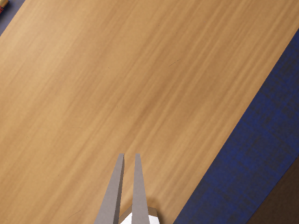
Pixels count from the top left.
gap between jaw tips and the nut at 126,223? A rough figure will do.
roughly 3 in
